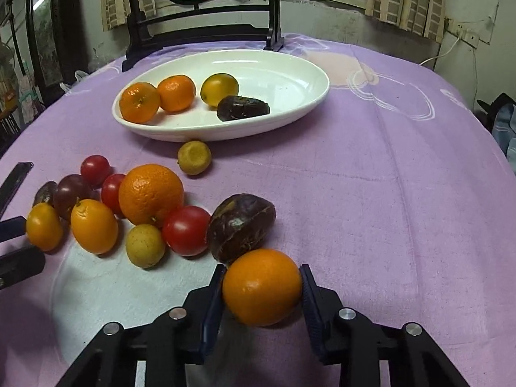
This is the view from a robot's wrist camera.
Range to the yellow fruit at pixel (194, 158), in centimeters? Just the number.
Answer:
16.1
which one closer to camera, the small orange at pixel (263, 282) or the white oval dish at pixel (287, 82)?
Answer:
small orange
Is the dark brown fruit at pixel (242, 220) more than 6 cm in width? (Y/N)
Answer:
N.
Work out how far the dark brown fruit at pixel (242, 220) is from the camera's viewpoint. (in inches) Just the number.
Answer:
4.3
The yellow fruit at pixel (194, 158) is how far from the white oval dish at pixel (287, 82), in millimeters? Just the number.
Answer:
189
